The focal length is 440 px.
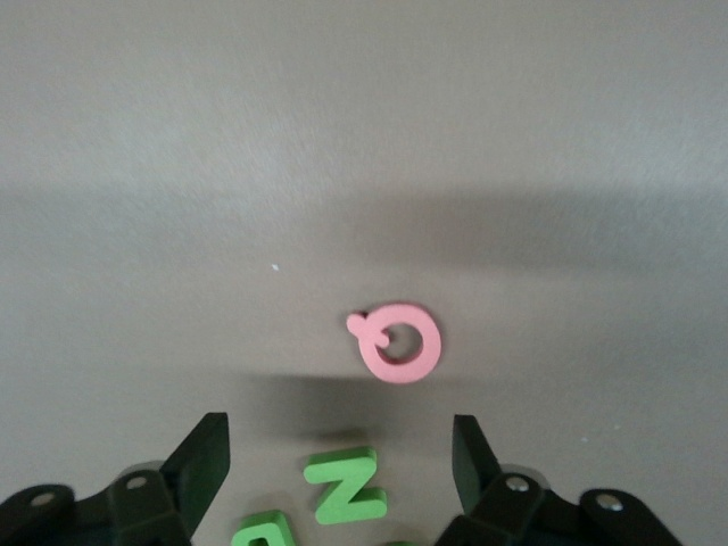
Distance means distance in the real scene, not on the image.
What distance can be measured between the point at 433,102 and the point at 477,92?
16mm

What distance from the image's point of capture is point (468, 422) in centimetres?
14.4

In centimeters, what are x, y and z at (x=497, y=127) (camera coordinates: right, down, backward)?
(4.9, -5.7, -16.6)

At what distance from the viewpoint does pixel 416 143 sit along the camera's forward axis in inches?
6.67

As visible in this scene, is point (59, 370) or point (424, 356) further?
point (59, 370)

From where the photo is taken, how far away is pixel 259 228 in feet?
0.589

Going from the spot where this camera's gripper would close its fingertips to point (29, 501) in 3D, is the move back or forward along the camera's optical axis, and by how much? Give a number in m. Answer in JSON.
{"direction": "back", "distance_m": 0.066}

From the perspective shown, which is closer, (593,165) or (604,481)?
(593,165)

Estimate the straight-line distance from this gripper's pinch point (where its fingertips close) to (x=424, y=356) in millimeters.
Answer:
47

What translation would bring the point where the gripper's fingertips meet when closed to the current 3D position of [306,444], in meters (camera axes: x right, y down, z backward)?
(-0.017, 0.011, -0.031)

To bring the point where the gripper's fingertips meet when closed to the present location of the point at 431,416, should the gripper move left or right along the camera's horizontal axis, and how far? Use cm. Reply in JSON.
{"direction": "right", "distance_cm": 3.8}

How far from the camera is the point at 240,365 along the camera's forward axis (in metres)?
0.190

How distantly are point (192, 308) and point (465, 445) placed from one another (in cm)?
12.4

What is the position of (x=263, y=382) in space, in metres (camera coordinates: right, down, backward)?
(-0.045, 0.046, -0.191)

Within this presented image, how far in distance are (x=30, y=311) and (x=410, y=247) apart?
0.556 feet

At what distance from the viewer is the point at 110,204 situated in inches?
7.18

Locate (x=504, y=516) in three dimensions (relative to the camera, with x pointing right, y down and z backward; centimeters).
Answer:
(2.9, 5.2, -9.4)

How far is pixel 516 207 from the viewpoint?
0.171m

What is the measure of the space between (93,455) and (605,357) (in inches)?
9.10

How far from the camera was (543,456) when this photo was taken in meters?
0.187

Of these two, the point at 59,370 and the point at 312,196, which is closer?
the point at 312,196

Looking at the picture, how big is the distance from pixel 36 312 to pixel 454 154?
19.2cm

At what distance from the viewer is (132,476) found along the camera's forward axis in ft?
0.356

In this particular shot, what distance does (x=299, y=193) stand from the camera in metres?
0.176

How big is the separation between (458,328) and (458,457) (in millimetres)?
55
